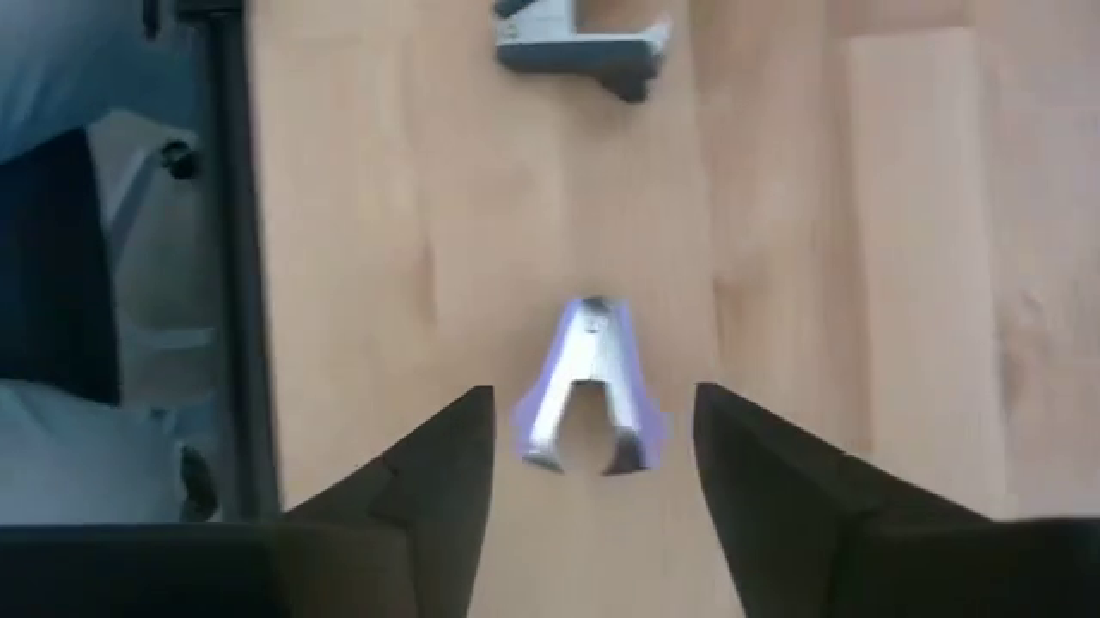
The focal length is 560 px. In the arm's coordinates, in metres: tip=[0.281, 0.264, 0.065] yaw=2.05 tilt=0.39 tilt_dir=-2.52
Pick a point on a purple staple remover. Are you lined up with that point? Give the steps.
Purple staple remover: pixel (593, 351)
Spot straight below the gripper: (592, 378)
Error right in the picture ≈ 0.001 m
Error up in the picture ≈ 0.008 m
Picture right, in the arm's axes = (cos(yaw), sin(yaw)) = (cos(2.05), sin(2.05)) = (-0.461, 0.887)
Picture up, in the arm's axes = (-sin(yaw), cos(yaw)) = (-0.887, -0.461)
Move = error right × picture right + error up × picture up = 0.001 × (-0.461, 0.887) + 0.008 × (-0.887, -0.461) = (-0.008, -0.003) m
New position = tip + move = (0.281, 0.264) + (-0.008, -0.003) = (0.273, 0.261) m
Length of the move = √((-0.008)² + (-0.003)²) = 0.009 m
Lined up (within 0.02 m)? 0.009 < 0.02, so yes
